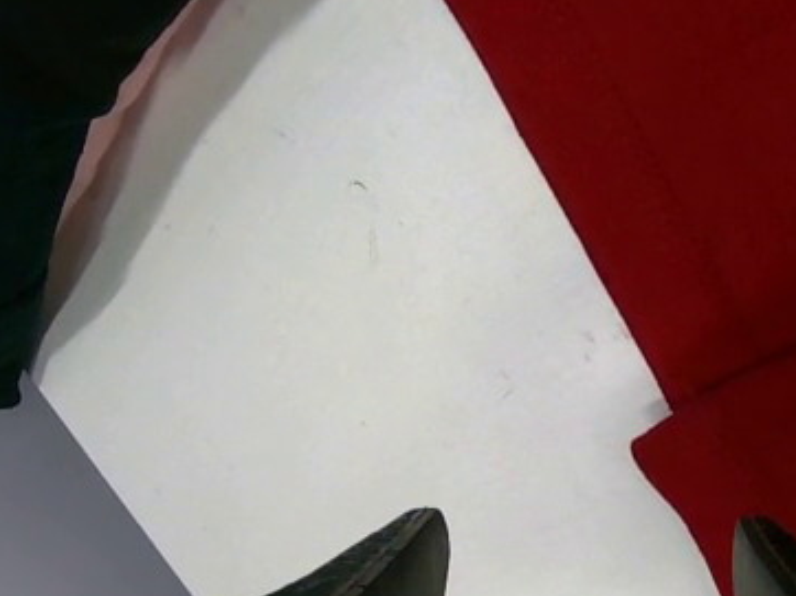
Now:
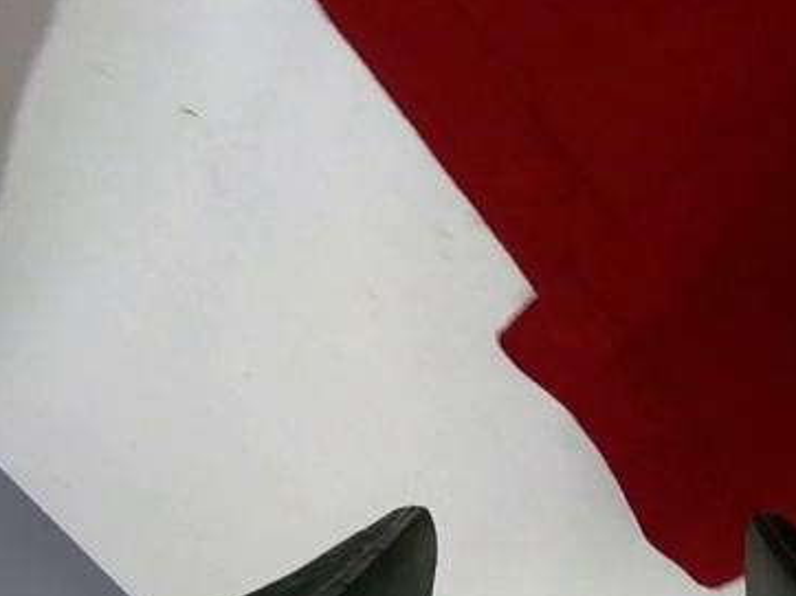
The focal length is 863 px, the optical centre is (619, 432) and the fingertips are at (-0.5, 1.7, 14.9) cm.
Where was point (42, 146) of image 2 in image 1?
[206, 186]
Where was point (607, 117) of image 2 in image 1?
[774, 270]
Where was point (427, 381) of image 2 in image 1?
[544, 465]
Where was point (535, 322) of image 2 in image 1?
[668, 437]
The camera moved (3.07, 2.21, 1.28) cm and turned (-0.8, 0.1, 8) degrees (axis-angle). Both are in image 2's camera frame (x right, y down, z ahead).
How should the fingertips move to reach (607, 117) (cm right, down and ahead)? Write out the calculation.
Match in image 1: (774, 270)
Lens distortion: small
With the camera's turn undone = (774, 270) rotated by (0.8, -0.1, -8) degrees = (748, 238)
Parallax in x = 748 - 607 = 141 px
Pixels from centre = 748 - 619 = 129 px
Depth = (focal length * move right - pixels from centre * move ahead) / parallax = (863 * 3.07 - 129 * 1.28) / 141 = (2649.41 - 165.12) / 141 = 2484.29 / 141 = 17.6 cm
Right of the camera = (x - centre x) * depth / focal length = (607 - 619) * 17.6 / 863 = -0.2 cm
Down from the camera = (y - centre y) * depth / focal length = (117 - 432) * 17.6 / 863 = -6.4 cm
Offset = (right, down, depth) - fingertips = (-0.2, -6.4, 17.6) - (-0.5, 1.7, 14.9) = (0.3, -8.1, 2.7) cm
Between the fingers? no
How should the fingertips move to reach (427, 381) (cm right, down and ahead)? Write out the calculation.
Match in image 1: (544, 465)
Lens distortion: small
With the camera's turn undone = (544, 465) rotated by (0.8, -0.1, -8) degrees = (547, 463)
Parallax in x = 547 - 427 = 120 px
Pixels from centre = 547 - 619 = -72 px
Depth = (focal length * move right - pixels from centre * move ahead) / parallax = (863 * 3.07 - (-72) * 1.28) / 120 = (2649.41 - (-92.16)) / 120 = 2741.57 / 120 = 22.8 cm
Right of the camera = (x - centre x) * depth / focal length = (427 - 619) * 22.8 / 863 = -5.1 cm
Down from the camera = (y - centre y) * depth / focal length = (381 - 432) * 22.8 / 863 = -1.3 cm
Offset = (right, down, depth) - fingertips = (-5.1, -1.3, 22.8) - (-0.5, 1.7, 14.9) = (-4.6, -3.0, 7.9) cm
Between the fingers? no
